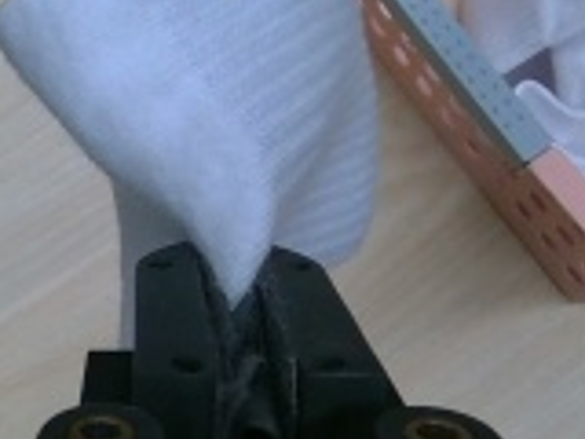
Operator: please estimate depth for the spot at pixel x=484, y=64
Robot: 26.1 centimetres.
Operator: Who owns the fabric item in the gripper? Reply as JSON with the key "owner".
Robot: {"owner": "can't tell from the photo"}
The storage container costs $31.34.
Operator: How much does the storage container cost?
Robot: $31.34
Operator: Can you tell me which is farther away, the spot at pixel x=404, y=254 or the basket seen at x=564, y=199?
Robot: I'd go with the spot at pixel x=404, y=254.
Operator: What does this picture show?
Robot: A black gripper is holding a pale, ribbed piece of fabric above a light wood-look surface, next to a container with holes in its sides.
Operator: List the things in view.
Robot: A black gripper, a pale ribbed fabric item, a container with holes and pale items in it, and a light wood-look surface.
